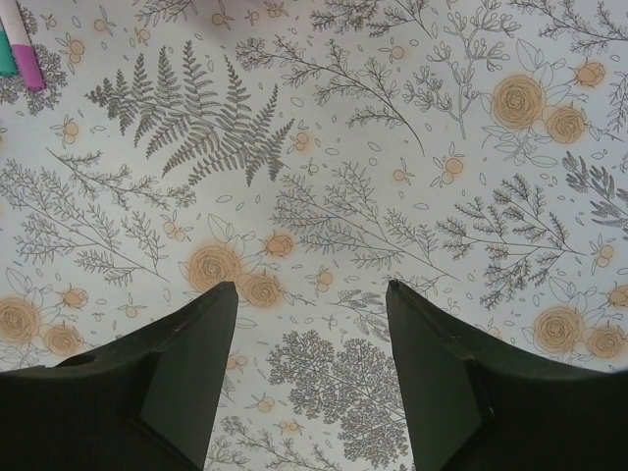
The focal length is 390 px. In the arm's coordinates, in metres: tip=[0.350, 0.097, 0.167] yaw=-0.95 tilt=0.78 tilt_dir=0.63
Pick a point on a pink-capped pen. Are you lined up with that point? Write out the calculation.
Pink-capped pen: at (23, 49)
Spot straight below the gripper: (316, 245)
Error right in the image ≈ -0.215 m
Error up in the image ≈ 0.145 m
Image right, in the arm's axes = (cos(yaw), sin(yaw)) = (cos(-0.95), sin(-0.95)) = (0.582, -0.813)
Image up, in the arm's axes = (-sin(yaw), cos(yaw)) = (0.813, 0.582)
Move = error right × image right + error up × image up = -0.215 × (0.582, -0.813) + 0.145 × (0.813, 0.582) = (-0.007, 0.259) m
Target = tip + move = (0.350, 0.097) + (-0.007, 0.259) = (0.343, 0.356) m
Distance to move = √((-0.007)² + 0.259²) = 0.259 m
Lined up (within 0.02 m)? 0.259 ≥ 0.02, so no
